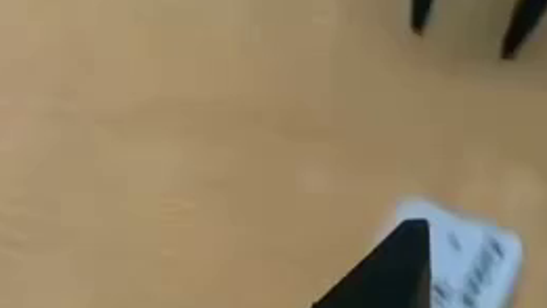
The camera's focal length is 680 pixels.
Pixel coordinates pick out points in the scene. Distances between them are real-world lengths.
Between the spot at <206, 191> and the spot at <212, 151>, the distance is 0.014 m.
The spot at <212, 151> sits 0.207 m from the camera.
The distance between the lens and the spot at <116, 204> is 0.198 m.
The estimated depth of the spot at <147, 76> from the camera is 0.227 m.
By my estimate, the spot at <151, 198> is 0.199 m from the camera.
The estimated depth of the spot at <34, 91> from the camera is 0.227 m.
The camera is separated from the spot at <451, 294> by 0.167 m.
